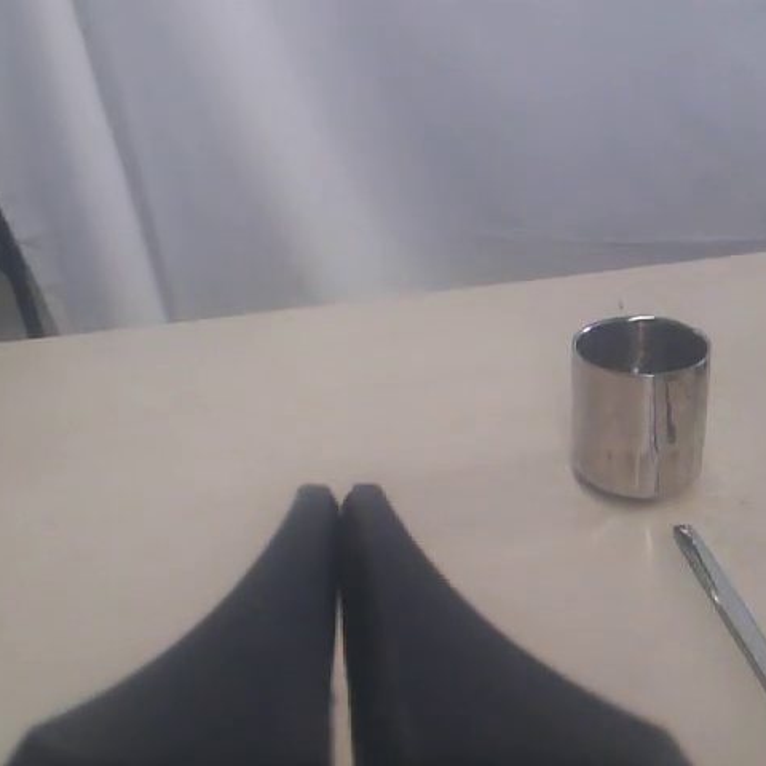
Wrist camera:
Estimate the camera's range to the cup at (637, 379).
37.2 cm

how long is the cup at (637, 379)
9.8 cm

